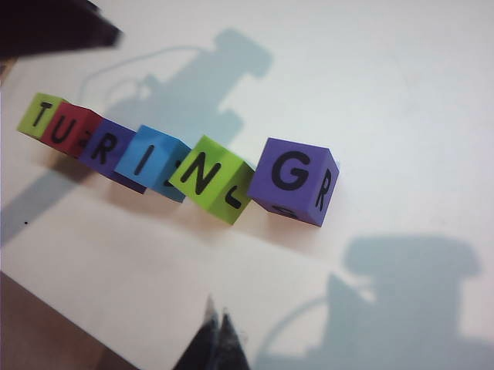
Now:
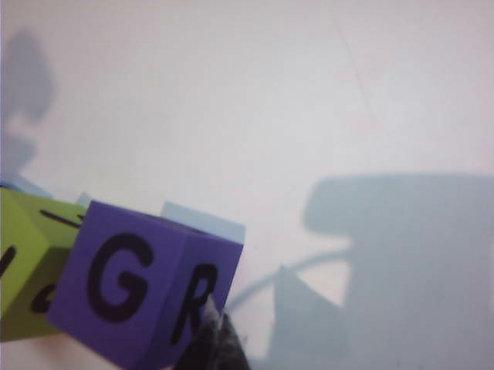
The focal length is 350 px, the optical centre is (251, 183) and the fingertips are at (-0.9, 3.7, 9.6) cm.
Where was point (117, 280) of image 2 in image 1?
[290, 171]
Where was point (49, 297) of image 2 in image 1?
[232, 194]
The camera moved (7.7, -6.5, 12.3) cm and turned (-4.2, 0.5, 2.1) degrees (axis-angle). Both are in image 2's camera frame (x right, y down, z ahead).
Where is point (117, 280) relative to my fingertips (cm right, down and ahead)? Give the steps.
In image 1: (290, 171)
Lens distortion: small
With the camera's turn undone = (290, 171) rotated by (4.2, -0.5, -2.1) degrees = (286, 144)
Parallax in x = 286 - 117 = 169 px
Pixels from centre = 286 - 251 = 35 px
Depth = (focal length * move right - pixels from centre * move ahead) / parallax = (350 * 7.7 - 35 * 12.3) / 169 = (2695 - 430.5) / 169 = 2264.5 / 169 = 13.4 cm
Right of the camera = (x - centre x) * depth / focal length = (117 - 251) * 13.4 / 350 = -5.1 cm
Down from the camera = (y - centre y) * depth / focal length = (280 - 183) * 13.4 / 350 = 3.7 cm
Offset = (right, down, depth) - fingertips = (-5.1, 3.7, 13.4) - (-0.9, 3.7, 9.6) = (-4.2, 0.0, 3.8) cm
Is that point where the fingertips would close? no
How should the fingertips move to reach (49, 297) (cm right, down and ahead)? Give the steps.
In image 1: (232, 194)
Lens distortion: small
With the camera's turn undone = (232, 194) rotated by (4.2, -0.5, -2.1) degrees = (229, 169)
Parallax in x = 229 - 49 = 180 px
Pixels from centre = 229 - 251 = -22 px
Depth = (focal length * move right - pixels from centre * move ahead) / parallax = (350 * 7.7 - (-22) * 12.3) / 180 = (2695 - (-270.6)) / 180 = 2965.6 / 180 = 16.5 cm
Right of the camera = (x - centre x) * depth / focal length = (49 - 251) * 16.5 / 350 = -9.5 cm
Down from the camera = (y - centre y) * depth / focal length = (297 - 183) * 16.5 / 350 = 5.4 cm
Offset = (right, down, depth) - fingertips = (-9.5, 5.4, 16.5) - (-0.9, 3.7, 9.6) = (-8.6, 1.7, 6.9) cm
Is that point where the fingertips would close? no
